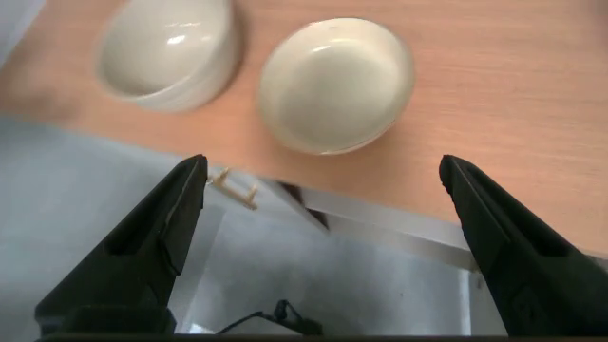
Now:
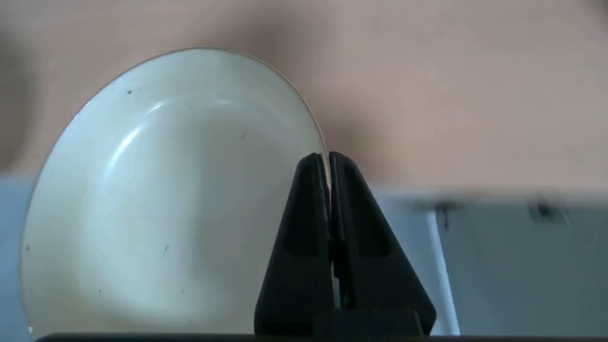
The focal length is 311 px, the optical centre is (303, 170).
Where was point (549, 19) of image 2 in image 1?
out of view
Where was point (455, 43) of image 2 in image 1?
[527, 114]
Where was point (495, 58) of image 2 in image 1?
[561, 133]
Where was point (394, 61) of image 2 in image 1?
[470, 118]
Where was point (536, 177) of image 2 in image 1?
[583, 239]
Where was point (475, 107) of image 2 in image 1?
[536, 170]
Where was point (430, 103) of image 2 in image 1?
[496, 158]
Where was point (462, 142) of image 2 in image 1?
[519, 197]
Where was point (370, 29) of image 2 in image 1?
[453, 89]
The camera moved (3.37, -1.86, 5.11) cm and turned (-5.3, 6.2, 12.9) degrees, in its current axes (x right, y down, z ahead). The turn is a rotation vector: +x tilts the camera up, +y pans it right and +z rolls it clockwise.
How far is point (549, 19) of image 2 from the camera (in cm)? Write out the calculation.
Match in image 1: out of view, so can't triangulate
Estimated depth ≈ 21.5 cm
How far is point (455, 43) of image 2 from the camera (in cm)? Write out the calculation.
Match in image 1: (527, 114)
Lens distortion: small
With the camera's turn undone = (527, 114) rotated by (5.3, -6.2, -12.9) degrees = (465, 45)
Parallax in x = 465 − 455 = 10 px
Pixels from centre = 465 − 303 = 162 px
Depth = (focal length × move right − pixels from centre × move ahead) ÷ parallax = (311 × 3.37 − 162 × 5.11) ÷ 10 = (1048.07 − 827.82) ÷ 10 = 220.25 ÷ 10 = 22.0 cm
